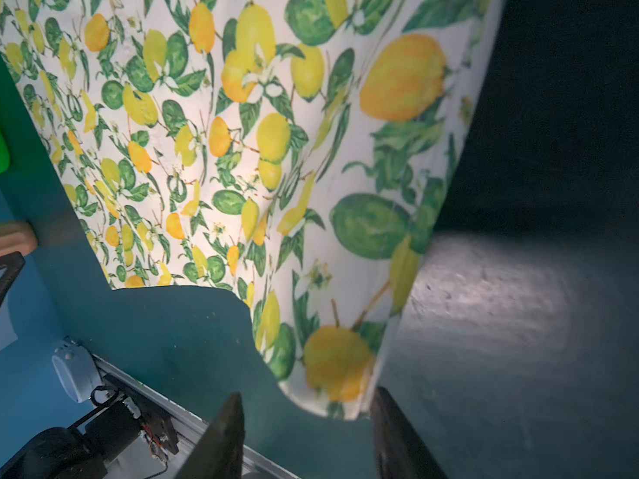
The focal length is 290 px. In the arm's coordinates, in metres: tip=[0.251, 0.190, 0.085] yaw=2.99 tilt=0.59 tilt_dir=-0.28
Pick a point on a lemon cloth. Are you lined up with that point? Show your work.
Lemon cloth: pixel (252, 134)
Where the gripper would land: (390, 304)
Error right in the picture ≈ -0.080 m
Error up in the picture ≈ 0.078 m
Picture right, in the arm's axes = (cos(yaw), sin(yaw)) = (cos(2.99), sin(2.99)) = (-0.989, 0.151)
Picture up, in the arm's axes = (-sin(yaw), cos(yaw)) = (-0.151, -0.989)
Move = error right * picture right + error up * picture up = -0.080 * (-0.989, 0.151) + 0.078 * (-0.151, -0.989) = (0.067, -0.089) m
New position = tip + move = (0.251, 0.190) + (0.067, -0.089) = (0.318, 0.101) m
Distance to move = sqrt(0.067^2 + (-0.089)^2) = 0.111 m
Lined up (within 0.02 m)? 0.111 >= 0.02, so no
